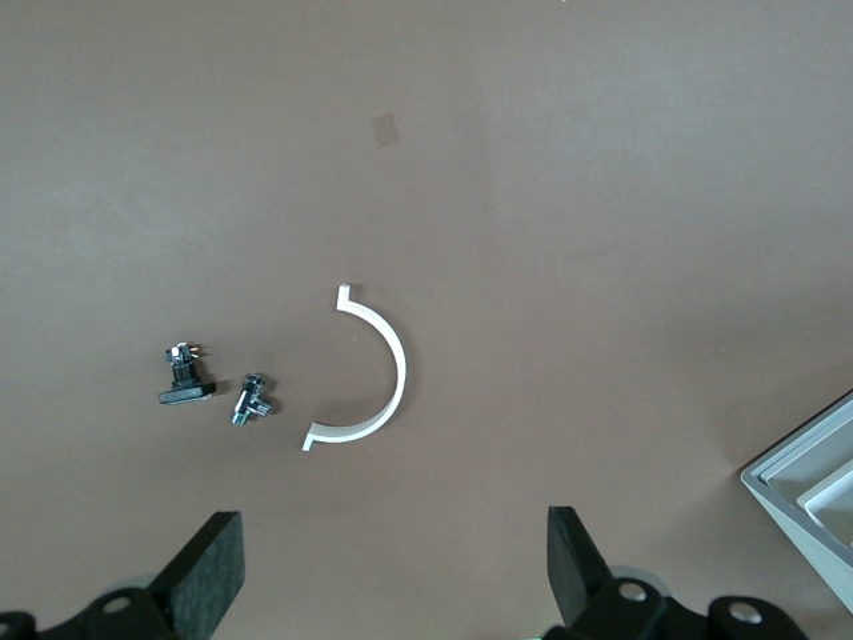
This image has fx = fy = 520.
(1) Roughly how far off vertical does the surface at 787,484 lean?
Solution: roughly 5 deg
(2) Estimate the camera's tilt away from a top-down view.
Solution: roughly 11 deg
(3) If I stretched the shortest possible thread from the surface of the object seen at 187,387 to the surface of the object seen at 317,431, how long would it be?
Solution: roughly 0.112 m
